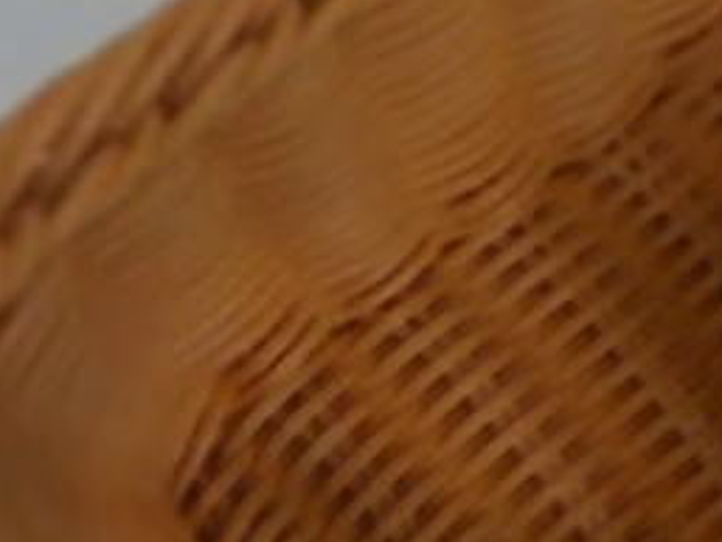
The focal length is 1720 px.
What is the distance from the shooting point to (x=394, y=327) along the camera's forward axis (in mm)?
287

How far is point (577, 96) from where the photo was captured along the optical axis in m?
0.290

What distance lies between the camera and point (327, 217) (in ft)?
0.881

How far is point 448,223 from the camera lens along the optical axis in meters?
0.292

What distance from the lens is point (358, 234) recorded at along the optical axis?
0.913 feet

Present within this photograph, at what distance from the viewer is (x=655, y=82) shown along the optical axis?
0.302 metres

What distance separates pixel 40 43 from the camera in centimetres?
30.4

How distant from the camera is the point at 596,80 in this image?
11.44 inches
